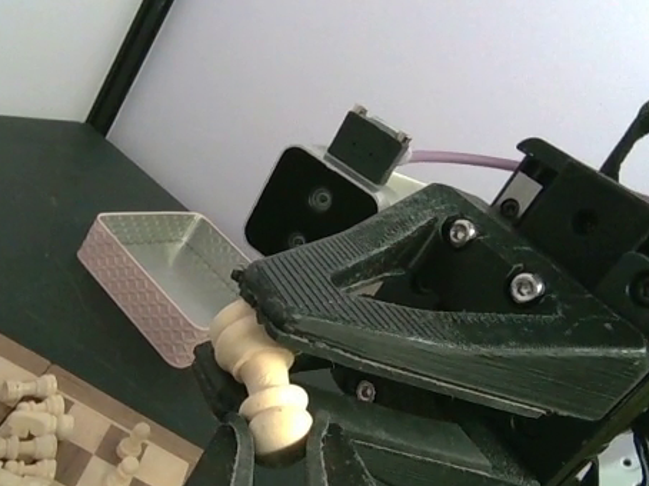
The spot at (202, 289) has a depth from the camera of 646 mm.
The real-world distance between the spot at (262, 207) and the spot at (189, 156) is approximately 698 mm.
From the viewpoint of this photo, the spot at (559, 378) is 107 mm away.
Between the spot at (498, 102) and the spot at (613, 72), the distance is 124 mm.
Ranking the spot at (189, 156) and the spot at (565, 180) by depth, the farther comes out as the spot at (189, 156).
